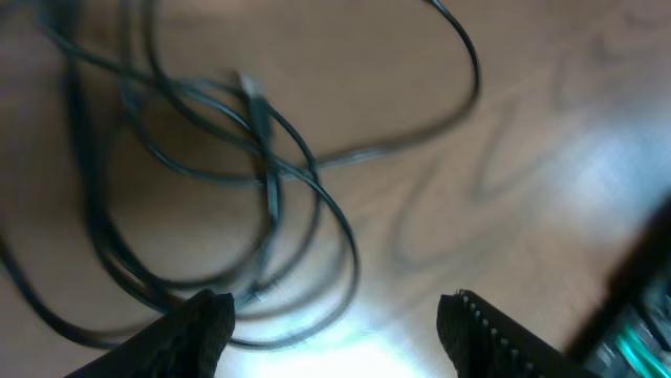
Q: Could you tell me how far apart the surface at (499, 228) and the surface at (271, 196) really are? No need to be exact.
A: Straight line: 20 centimetres.
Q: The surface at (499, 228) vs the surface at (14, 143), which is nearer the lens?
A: The surface at (14, 143) is in front.
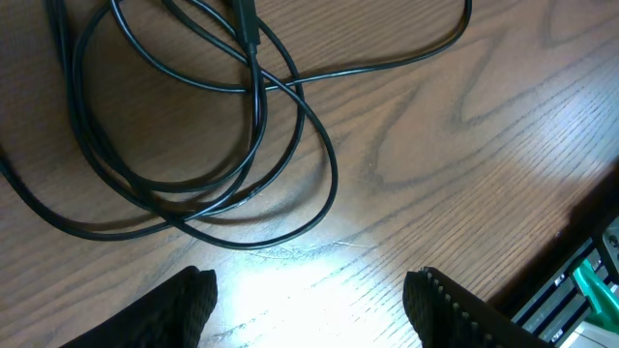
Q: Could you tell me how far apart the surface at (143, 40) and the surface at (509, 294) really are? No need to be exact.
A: Straight line: 36 centimetres.
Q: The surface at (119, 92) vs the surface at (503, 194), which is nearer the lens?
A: The surface at (119, 92) is in front.
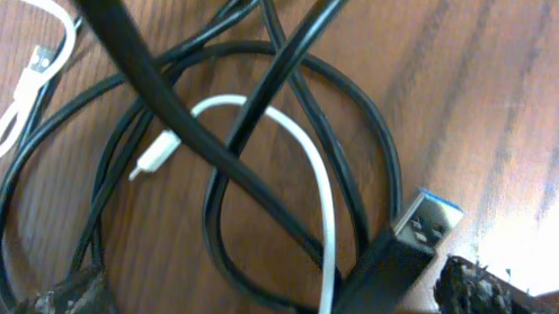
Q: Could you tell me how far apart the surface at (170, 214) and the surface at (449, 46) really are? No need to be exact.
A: Straight line: 12 centimetres.
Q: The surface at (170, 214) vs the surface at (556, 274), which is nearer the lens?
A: The surface at (556, 274) is in front.
